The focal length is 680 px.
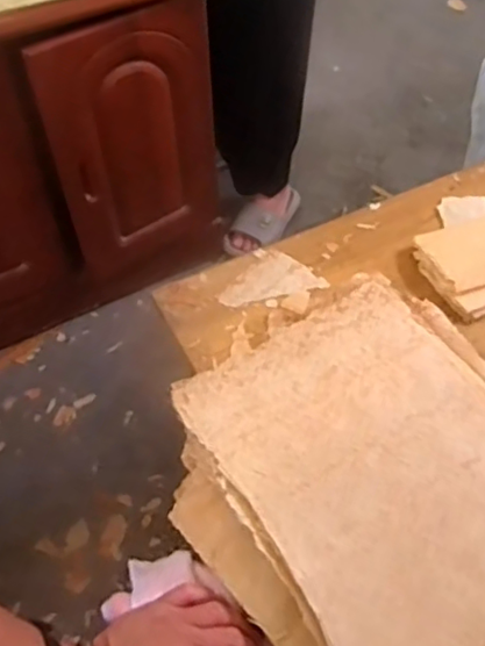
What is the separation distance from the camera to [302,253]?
89.0 centimetres

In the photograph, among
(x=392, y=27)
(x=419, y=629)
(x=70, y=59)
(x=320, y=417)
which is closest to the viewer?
(x=419, y=629)

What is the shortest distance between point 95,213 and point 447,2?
1714 mm

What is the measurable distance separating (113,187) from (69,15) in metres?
0.35

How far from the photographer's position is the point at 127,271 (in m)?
1.38

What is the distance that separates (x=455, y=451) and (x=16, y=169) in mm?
819

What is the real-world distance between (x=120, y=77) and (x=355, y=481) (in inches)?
29.70

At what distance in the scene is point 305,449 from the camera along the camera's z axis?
646 millimetres

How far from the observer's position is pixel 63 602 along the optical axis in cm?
109.9

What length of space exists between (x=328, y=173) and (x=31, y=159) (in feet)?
2.99

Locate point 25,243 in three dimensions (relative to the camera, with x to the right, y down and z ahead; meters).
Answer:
(-0.387, -0.148, 1.233)

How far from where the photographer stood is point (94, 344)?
4.616 feet

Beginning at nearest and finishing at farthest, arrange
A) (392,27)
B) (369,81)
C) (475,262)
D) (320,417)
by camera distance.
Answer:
(320,417), (475,262), (369,81), (392,27)

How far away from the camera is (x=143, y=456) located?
4.124 ft

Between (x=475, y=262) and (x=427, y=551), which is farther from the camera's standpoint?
(x=475, y=262)

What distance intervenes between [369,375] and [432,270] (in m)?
0.22

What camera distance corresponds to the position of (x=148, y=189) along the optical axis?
1.27 metres

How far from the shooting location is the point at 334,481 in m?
0.63

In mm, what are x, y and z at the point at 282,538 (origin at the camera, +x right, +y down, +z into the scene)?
(35, 177, 590)

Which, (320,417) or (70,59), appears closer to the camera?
(320,417)

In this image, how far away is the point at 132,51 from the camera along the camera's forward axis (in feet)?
3.41

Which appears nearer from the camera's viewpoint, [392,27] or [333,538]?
[333,538]

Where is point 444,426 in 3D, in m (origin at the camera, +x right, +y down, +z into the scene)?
(0.199, 0.099, 0.666)
